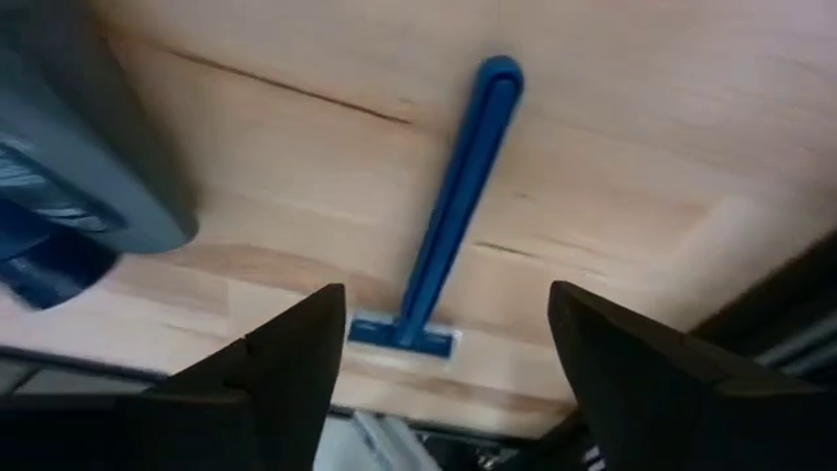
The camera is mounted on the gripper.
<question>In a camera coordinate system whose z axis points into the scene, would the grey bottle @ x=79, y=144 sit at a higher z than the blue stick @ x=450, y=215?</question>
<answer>No</answer>
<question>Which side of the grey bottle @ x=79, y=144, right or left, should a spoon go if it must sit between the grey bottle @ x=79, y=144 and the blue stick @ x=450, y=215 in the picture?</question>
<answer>Right</answer>
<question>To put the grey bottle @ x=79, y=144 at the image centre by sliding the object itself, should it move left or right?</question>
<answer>Right</answer>
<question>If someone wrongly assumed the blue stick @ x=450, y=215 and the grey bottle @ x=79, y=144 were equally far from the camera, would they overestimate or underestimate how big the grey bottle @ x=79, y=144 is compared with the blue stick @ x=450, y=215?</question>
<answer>Overestimate</answer>
